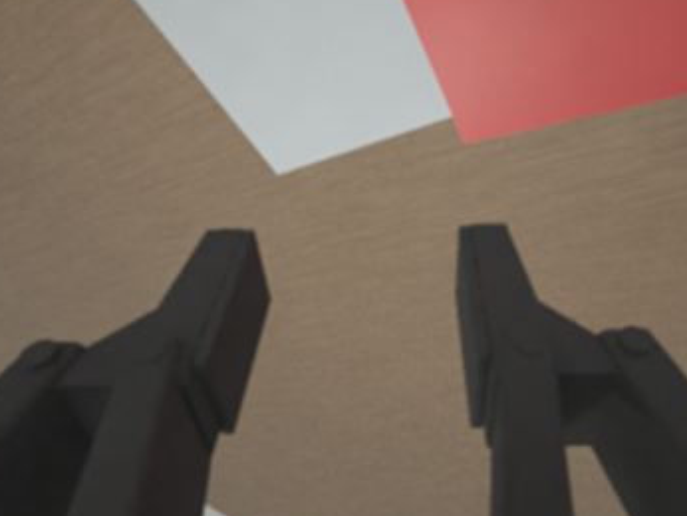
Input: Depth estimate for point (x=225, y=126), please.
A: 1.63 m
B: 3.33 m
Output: A: 1.63 m
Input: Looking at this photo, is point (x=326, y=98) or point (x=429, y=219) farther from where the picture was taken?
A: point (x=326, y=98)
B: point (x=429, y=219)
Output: B: point (x=429, y=219)
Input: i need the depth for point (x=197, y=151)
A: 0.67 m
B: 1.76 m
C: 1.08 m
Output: B: 1.76 m
